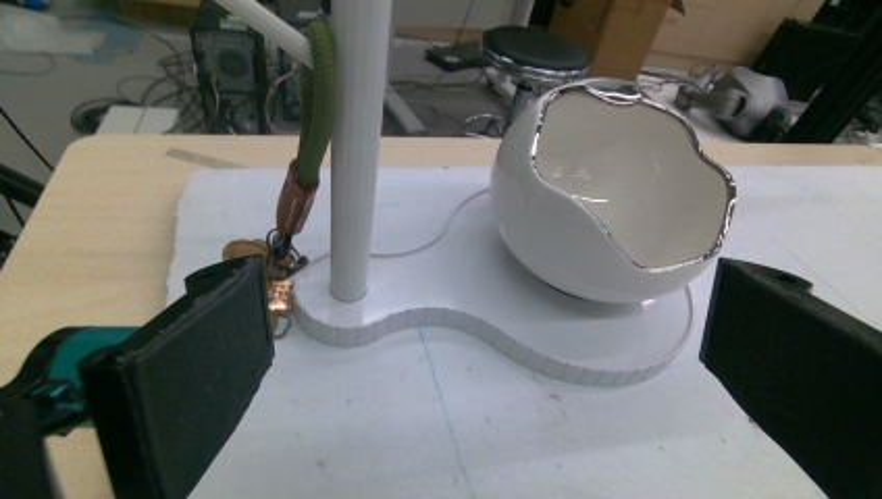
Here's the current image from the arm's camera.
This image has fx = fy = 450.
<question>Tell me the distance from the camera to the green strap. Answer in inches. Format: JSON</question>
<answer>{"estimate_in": 6.3}</answer>
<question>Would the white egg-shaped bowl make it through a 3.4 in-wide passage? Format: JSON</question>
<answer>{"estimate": false}</answer>
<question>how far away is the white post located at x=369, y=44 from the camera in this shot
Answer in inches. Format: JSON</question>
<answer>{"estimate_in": 6.1}</answer>
